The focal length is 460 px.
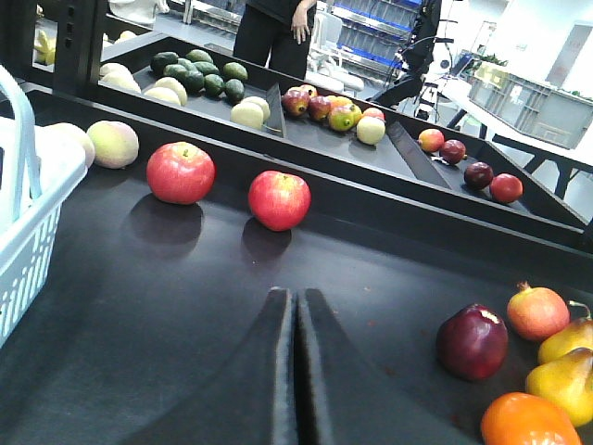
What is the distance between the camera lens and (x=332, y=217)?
0.85 meters

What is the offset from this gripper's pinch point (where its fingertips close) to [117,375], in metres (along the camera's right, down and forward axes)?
(-0.157, 0.118, 0.288)

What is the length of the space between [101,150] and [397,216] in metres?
0.51

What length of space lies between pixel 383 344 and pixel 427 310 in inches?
5.20

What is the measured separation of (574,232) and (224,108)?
0.88m

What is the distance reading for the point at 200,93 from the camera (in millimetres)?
1279

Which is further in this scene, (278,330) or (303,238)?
(303,238)

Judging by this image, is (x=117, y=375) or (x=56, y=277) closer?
(x=117, y=375)

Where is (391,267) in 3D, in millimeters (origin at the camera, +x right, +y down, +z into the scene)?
(157, 98, 748)

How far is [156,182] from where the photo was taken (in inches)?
26.22

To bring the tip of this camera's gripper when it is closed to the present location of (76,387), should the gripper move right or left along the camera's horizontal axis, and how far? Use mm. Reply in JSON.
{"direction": "left", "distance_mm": 182}

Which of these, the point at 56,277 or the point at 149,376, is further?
the point at 56,277

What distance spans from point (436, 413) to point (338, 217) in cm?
41.8

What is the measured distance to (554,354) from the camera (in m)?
0.58

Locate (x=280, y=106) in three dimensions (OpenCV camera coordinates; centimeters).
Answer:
(-4.0, -27.9, 125.8)

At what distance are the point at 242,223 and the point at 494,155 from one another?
1117 mm

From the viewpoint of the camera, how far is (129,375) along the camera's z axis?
0.41m

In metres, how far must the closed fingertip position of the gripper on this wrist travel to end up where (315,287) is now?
0.51

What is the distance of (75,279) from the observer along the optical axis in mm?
496

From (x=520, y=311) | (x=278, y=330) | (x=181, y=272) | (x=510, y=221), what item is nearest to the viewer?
(x=278, y=330)

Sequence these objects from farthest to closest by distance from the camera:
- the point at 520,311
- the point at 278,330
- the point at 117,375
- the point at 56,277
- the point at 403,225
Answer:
the point at 403,225, the point at 520,311, the point at 56,277, the point at 117,375, the point at 278,330

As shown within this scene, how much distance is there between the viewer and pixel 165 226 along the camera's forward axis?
0.64m

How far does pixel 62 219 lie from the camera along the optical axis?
582mm

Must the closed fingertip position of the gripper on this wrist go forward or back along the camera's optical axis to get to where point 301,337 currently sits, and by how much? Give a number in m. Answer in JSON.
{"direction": "back", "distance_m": 0.024}

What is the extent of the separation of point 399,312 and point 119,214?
0.41 meters

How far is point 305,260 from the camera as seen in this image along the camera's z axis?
682 mm

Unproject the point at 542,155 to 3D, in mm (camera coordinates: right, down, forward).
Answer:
(1086, -230, 2028)
